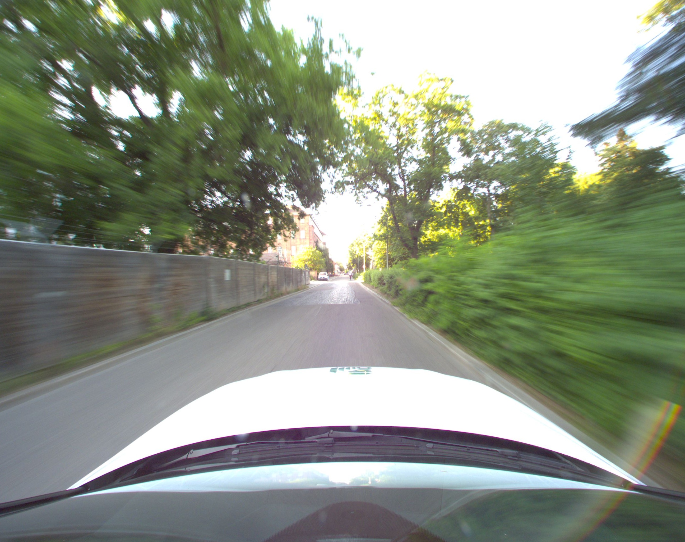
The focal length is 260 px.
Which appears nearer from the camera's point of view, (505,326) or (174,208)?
(505,326)

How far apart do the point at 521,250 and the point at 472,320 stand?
1.60 metres

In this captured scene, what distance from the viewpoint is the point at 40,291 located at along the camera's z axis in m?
4.25

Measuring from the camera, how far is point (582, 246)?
10.4 feet

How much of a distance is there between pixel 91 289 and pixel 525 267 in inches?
298

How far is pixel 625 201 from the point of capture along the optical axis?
3938 millimetres

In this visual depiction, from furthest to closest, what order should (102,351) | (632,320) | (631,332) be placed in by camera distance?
(102,351) → (632,320) → (631,332)

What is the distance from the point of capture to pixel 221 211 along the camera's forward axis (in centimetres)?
983

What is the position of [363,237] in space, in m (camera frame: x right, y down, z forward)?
(4.47, -8.47, 69.50)

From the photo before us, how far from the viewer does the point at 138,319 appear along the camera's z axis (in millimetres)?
6209

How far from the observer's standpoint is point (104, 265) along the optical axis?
5.33 metres

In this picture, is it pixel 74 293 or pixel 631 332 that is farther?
pixel 74 293

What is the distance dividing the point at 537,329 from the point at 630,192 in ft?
9.41

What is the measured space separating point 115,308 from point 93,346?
84cm

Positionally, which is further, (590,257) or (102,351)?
(102,351)

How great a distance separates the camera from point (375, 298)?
1627cm

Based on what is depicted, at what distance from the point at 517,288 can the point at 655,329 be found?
1.12 m

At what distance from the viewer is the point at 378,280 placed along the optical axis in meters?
23.8

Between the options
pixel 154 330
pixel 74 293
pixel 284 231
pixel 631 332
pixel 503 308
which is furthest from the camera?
pixel 284 231

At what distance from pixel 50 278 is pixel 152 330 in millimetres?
2612

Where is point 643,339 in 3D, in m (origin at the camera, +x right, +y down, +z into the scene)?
(2.08, 0.48, 1.80)

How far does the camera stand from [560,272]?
111 inches

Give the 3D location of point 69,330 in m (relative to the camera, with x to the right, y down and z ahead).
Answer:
(-5.04, 1.09, 4.65)
